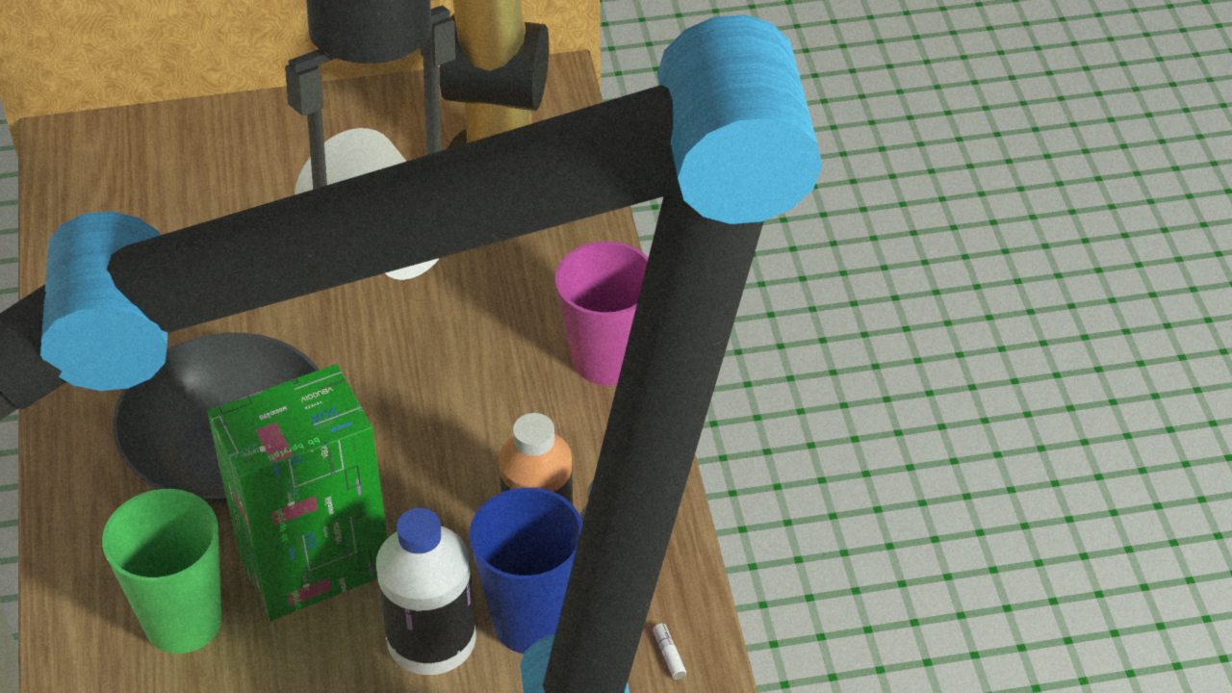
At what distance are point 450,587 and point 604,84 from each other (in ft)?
6.130

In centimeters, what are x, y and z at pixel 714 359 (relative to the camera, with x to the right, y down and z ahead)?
(5.0, 0.7, 112.9)

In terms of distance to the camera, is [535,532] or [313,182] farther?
[535,532]

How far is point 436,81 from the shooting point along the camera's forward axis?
1.463 metres

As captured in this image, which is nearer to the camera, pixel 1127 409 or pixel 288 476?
pixel 288 476

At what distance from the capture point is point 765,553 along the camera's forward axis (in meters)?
2.735

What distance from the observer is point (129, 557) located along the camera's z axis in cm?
159.2

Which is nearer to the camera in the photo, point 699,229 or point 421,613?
point 699,229

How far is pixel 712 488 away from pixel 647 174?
1.791 m

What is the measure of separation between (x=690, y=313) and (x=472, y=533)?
49.7cm

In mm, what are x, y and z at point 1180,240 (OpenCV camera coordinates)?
(792, -149, 3094)

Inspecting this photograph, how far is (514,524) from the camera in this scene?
1.594 metres

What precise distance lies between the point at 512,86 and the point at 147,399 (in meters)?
0.389

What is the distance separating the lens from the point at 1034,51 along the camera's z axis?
3.362 meters

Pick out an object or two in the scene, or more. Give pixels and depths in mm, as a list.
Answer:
- cup [166, 549]: 1615 mm
- bottle [426, 595]: 1531 mm

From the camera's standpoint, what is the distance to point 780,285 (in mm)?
3039

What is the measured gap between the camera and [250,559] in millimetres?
1610

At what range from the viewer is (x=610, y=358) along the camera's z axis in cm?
175.5
